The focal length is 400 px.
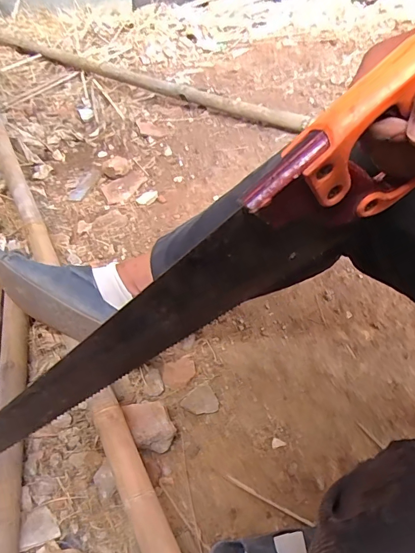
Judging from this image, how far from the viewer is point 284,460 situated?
22.44 inches

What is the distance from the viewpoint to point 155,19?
2.28 meters

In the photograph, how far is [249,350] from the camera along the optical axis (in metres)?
0.71

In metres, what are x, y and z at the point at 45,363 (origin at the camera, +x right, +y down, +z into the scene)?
(-0.280, 0.151, 0.671)

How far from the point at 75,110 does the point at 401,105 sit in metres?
1.45

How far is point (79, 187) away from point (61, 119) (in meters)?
0.48

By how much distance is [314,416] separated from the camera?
0.62m

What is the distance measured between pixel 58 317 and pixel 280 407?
374mm

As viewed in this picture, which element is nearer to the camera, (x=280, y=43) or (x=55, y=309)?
(x=55, y=309)

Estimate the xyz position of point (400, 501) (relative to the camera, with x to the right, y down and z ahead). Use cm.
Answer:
(7.3, 8.5, 14.4)

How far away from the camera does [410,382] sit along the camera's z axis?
0.66 metres

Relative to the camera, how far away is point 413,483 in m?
0.15

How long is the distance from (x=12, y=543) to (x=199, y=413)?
307 mm

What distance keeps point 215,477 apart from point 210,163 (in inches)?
35.37

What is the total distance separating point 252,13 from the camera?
2.27 meters

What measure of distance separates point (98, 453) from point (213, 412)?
0.19 m

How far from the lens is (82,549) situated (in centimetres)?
48.2

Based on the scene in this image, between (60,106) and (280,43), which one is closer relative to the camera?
(60,106)

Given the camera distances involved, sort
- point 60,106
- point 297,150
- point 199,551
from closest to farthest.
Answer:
point 297,150 → point 199,551 → point 60,106

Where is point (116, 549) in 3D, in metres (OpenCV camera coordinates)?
(-0.119, 0.356, 0.479)

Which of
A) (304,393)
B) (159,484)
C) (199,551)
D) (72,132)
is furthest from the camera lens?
(72,132)

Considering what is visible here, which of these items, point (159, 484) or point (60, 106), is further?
point (60, 106)

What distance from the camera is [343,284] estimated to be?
2.699 ft
